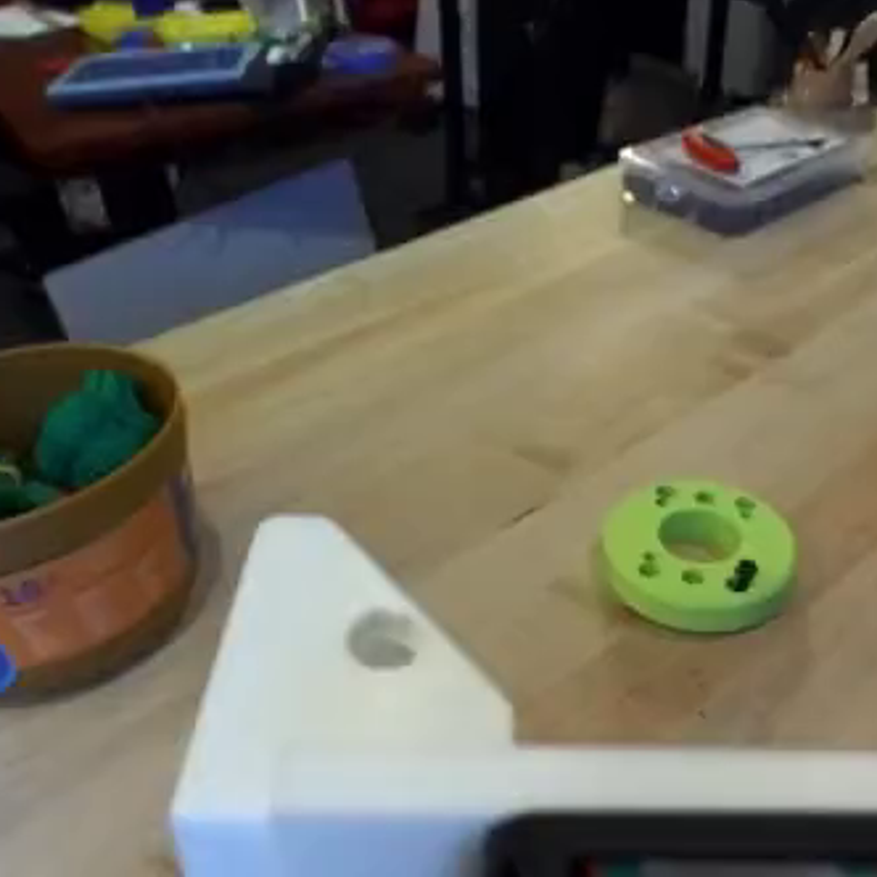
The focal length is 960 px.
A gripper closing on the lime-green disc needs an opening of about 8.6 cm.
